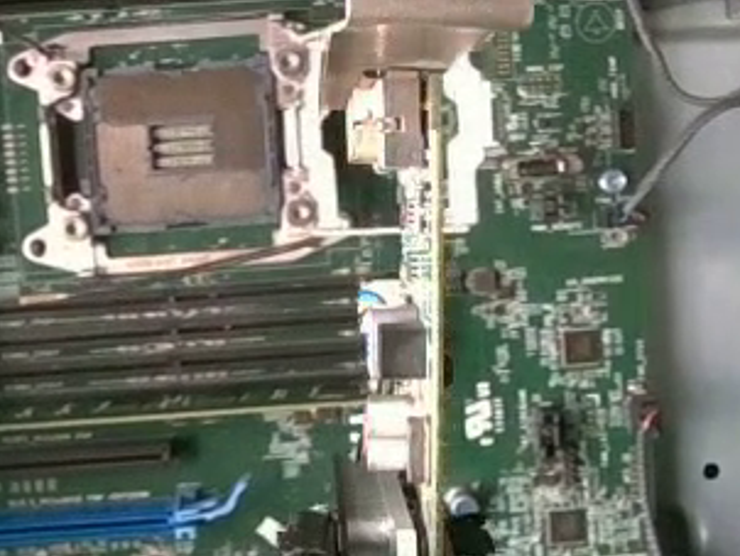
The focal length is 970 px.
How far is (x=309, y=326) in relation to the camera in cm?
30.3

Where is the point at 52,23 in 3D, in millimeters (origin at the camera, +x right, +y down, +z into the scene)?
(-99, -79, 295)

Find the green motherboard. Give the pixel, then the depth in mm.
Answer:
(537, 319), 311 mm

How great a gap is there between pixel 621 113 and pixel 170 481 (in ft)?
0.60

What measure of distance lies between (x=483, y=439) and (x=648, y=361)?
5.9cm

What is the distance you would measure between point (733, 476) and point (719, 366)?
0.126ft

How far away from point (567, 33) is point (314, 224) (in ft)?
0.33

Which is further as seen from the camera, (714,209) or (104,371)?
(714,209)

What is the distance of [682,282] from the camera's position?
327mm

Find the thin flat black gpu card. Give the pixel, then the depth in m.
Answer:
(400, 515), 0.143 m

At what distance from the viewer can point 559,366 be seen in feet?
1.02

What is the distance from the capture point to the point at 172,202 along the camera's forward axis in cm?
29.8

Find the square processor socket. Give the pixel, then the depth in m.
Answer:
[155,138], 0.298 m

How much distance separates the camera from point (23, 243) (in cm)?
29.9

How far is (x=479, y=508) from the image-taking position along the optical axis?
0.31m

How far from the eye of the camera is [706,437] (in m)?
0.33

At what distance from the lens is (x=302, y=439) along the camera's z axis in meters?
0.31

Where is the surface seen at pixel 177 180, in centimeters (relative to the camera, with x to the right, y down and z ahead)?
(-6.0, -3.0, 29.8)

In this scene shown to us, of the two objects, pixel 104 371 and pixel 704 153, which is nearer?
pixel 104 371
